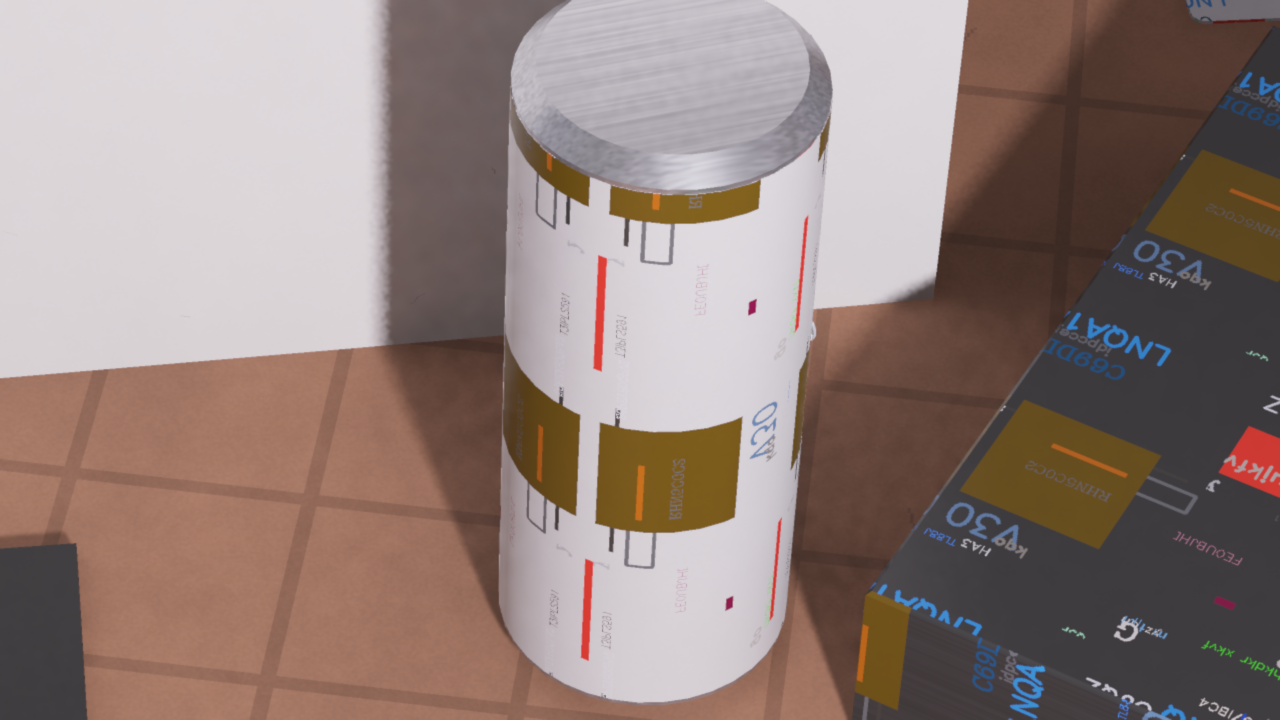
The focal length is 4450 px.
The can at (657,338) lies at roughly 73.6 cm from the camera.
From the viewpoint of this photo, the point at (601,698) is 80.2 cm away.
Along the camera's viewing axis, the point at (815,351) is 87.4 cm out.
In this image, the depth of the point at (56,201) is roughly 83.0 cm.
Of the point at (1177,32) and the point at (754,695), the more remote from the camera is the point at (1177,32).
